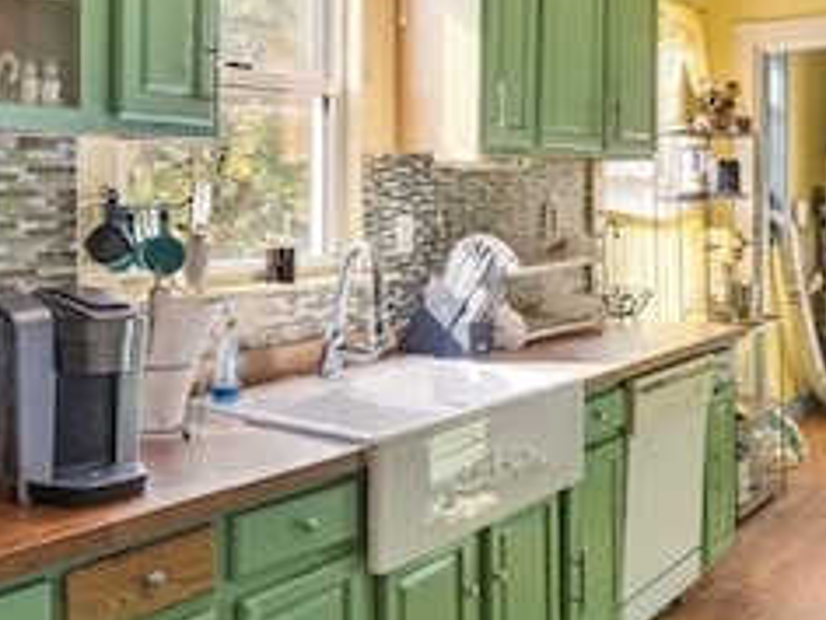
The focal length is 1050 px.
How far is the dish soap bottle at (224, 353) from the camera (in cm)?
232.4
